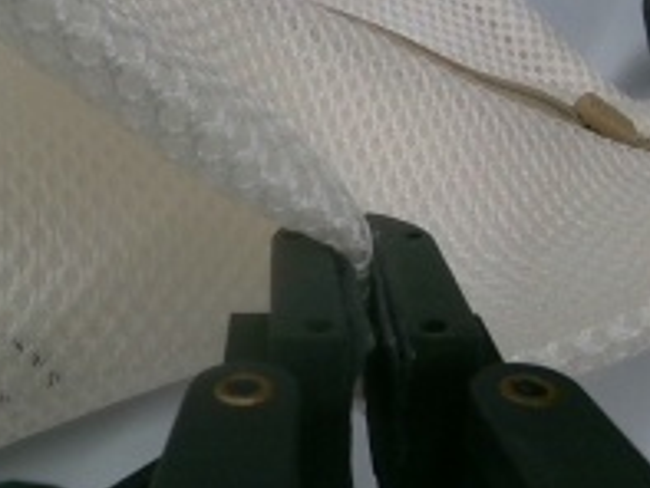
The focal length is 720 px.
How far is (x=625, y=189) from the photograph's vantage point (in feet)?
0.599

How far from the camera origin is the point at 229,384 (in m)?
0.071

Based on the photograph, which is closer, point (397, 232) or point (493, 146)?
point (397, 232)

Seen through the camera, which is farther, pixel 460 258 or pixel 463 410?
pixel 460 258

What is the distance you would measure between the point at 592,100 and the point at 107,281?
5.38 inches

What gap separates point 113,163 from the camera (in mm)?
124

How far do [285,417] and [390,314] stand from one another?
0.024 meters

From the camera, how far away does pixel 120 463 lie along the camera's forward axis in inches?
5.39

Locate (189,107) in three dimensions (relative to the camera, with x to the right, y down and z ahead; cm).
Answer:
(-1.7, -1.7, 8.7)

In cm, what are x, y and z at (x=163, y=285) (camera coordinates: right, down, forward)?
(-3.1, 0.8, 13.5)

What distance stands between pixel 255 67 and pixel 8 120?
5.3 centimetres

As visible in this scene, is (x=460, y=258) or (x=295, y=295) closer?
(x=295, y=295)

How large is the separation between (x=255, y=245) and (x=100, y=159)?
0.033 metres

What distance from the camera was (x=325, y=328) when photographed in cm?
7.9

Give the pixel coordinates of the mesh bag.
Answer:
(77, 166)

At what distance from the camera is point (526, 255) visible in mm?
170

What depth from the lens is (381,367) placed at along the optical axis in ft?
0.279

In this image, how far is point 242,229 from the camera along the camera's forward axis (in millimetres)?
136
